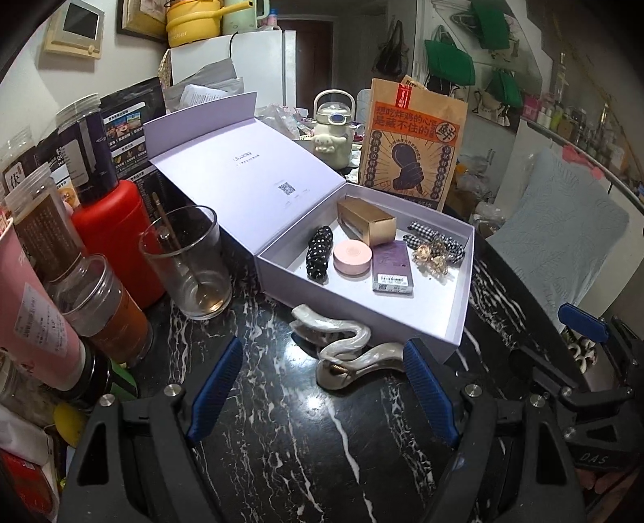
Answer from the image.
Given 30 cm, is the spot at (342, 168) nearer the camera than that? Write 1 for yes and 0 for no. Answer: 0
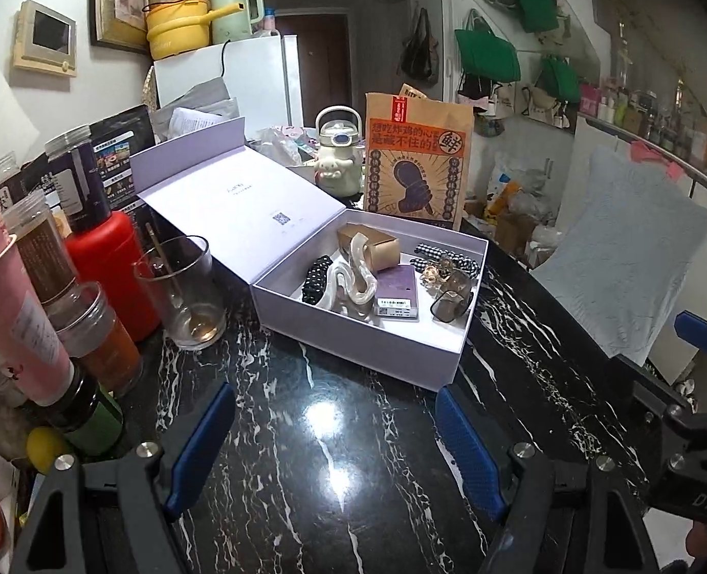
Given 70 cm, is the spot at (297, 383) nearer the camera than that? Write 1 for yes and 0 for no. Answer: 1
